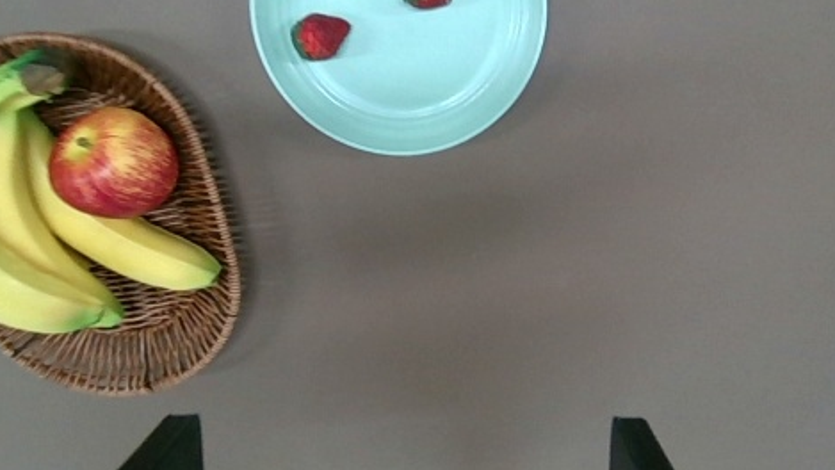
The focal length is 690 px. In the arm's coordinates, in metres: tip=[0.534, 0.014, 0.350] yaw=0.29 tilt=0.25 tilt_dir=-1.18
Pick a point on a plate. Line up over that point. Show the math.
Plate: pixel (417, 82)
Spot straight below the gripper: (424, 95)
Gap right in the picture ≈ -0.004 m
Gap up in the picture ≈ 0.010 m
Picture right, in the arm's axes = (cos(yaw), sin(yaw)) = (cos(0.29), sin(0.29)) = (0.958, 0.286)
Picture up, in the arm's axes = (-sin(yaw), cos(yaw)) = (-0.286, 0.958)
Move = gap right * picture right + gap up * picture up = -0.004 * (0.958, 0.286) + 0.010 * (-0.286, 0.958) = (-0.007, 0.008) m
New position = tip + move = (0.534, 0.014) + (-0.007, 0.008) = (0.527, 0.022) m
Length of the move = sqrt((-0.007)^2 + 0.008^2) = 0.011 m
Lined up before moving (within 0.02 m)? 0.011 < 0.02, so yes
